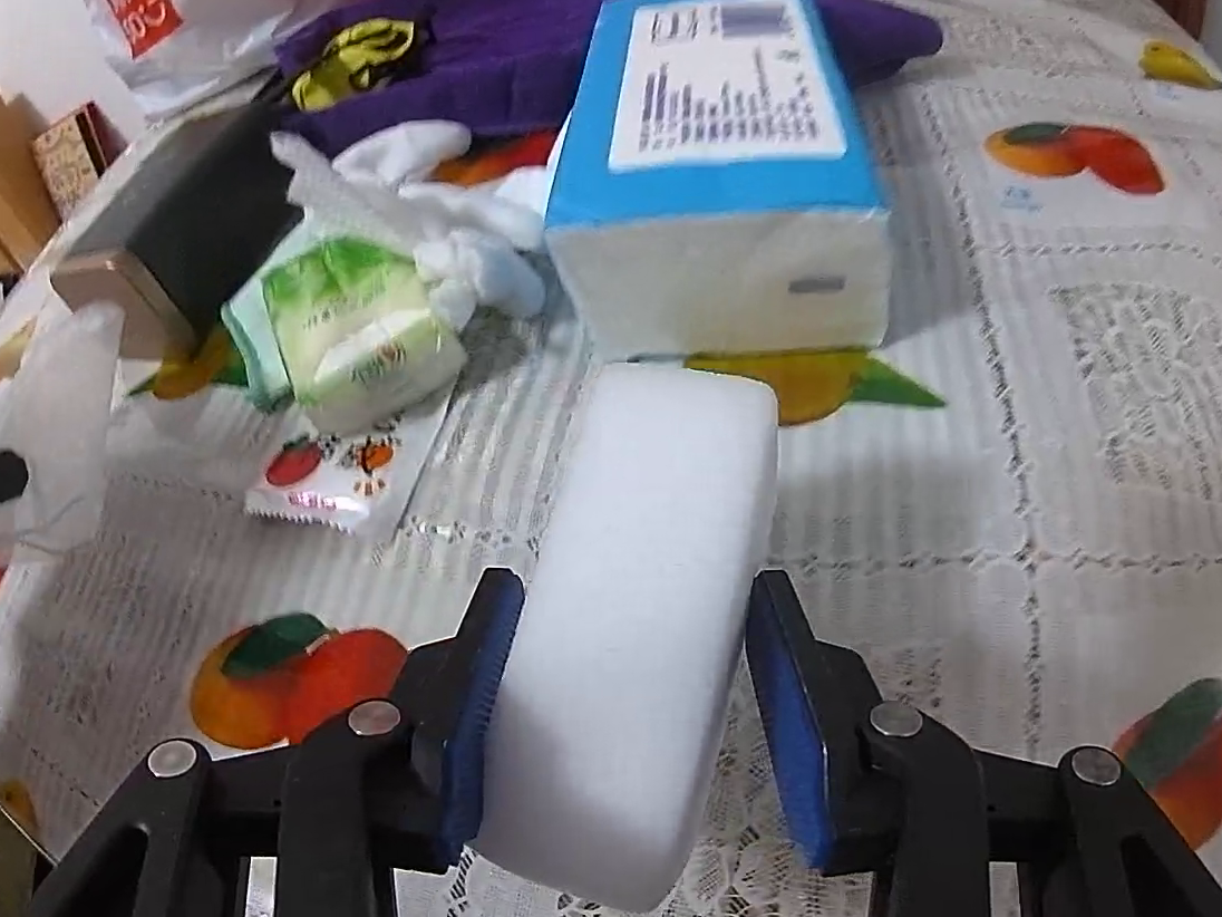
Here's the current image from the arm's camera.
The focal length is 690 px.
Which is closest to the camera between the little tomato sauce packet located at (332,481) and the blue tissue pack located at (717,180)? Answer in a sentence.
Of the little tomato sauce packet located at (332,481) and the blue tissue pack located at (717,180), the one in front from the camera's view is the blue tissue pack.

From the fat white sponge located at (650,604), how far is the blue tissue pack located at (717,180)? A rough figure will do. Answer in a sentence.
In the real scene, the fat white sponge located at (650,604) and the blue tissue pack located at (717,180) are separated by 11 cm, point to point.

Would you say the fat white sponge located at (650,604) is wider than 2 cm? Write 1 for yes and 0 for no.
1

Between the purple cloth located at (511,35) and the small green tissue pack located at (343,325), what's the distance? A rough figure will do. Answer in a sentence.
The distance separating the purple cloth located at (511,35) and the small green tissue pack located at (343,325) is roughly 28 cm.

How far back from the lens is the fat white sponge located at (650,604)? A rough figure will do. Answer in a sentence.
Looking through the camera, the fat white sponge located at (650,604) is about 9 cm away.

